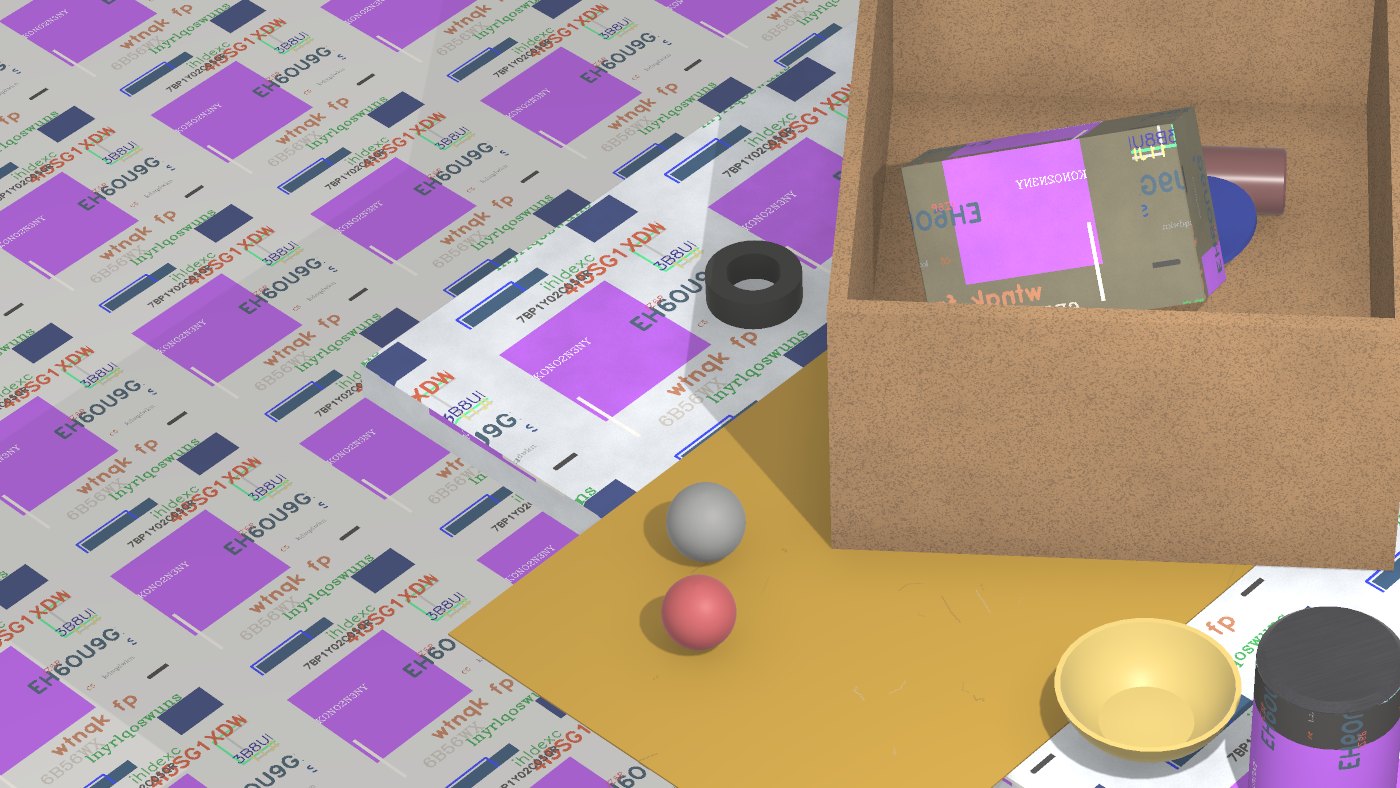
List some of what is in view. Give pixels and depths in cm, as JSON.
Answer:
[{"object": "box", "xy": [1069, 217], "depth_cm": 260.3}]

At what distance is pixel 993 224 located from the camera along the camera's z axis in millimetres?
2616

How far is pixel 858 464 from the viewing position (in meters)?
2.550

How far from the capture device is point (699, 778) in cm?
247.2

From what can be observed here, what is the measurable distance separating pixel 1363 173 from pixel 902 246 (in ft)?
0.904

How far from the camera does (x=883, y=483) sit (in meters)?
2.558

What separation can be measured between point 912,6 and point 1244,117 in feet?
0.681

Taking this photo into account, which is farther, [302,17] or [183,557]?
[302,17]

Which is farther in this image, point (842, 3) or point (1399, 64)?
point (842, 3)

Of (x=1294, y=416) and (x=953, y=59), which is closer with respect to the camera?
(x=1294, y=416)

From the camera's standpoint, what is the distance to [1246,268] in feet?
9.016

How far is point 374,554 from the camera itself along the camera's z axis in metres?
3.467

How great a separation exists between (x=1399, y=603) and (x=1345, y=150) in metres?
0.372

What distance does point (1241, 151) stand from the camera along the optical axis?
2.766 m

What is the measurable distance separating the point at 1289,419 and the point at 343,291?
1.318 metres

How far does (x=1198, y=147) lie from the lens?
2.626 meters

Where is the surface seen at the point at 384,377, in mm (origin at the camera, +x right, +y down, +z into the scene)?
(-177, -9, 2712)

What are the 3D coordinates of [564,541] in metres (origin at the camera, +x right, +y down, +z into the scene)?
(-0.098, 0.106, 3.471)
